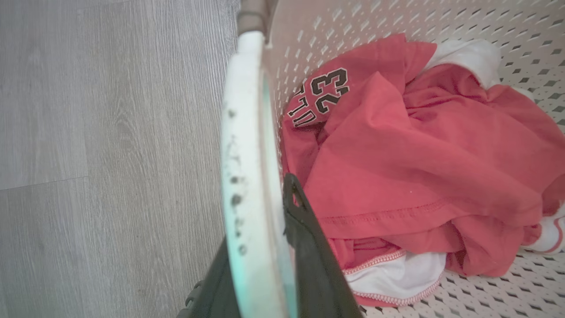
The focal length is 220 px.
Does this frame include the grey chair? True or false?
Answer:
False.
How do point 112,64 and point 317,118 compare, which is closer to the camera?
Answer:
point 317,118
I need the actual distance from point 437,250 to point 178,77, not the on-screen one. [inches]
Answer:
16.9
